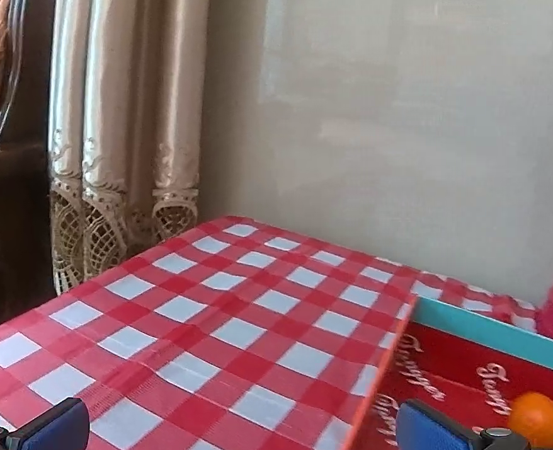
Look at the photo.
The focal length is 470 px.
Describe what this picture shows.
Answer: A table with a red and white checked cover holds an open box with a red interior and a round orange item inside, with a beige curtain and a plain wall behind and gripper tips at the bottom edge.
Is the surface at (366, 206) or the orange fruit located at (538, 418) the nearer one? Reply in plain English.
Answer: The surface at (366, 206) and the orange fruit located at (538, 418) differ in depth, and the closer of them is the orange fruit located at (538, 418).
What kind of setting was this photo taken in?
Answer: It was taken indoors, at a covered table near a curtain and a pale wall.
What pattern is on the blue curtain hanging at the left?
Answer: The curtain is beige, not blue.
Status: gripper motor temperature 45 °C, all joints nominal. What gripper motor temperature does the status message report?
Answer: The reported gripper motor temperature is 45 °C.
